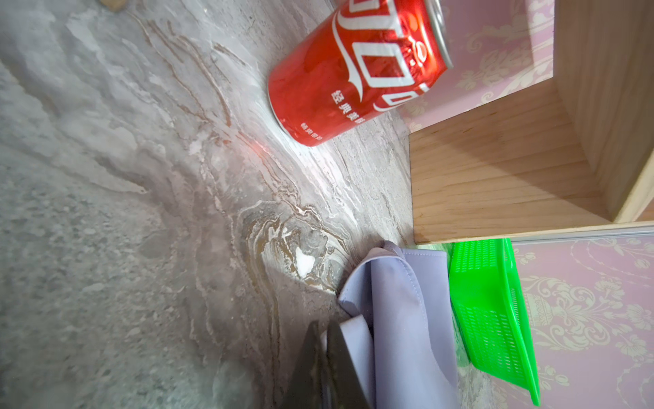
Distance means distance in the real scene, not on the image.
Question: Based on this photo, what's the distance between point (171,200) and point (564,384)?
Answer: About 909mm.

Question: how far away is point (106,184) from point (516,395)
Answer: About 925mm.

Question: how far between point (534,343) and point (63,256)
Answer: About 927mm.

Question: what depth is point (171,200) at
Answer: About 113mm.

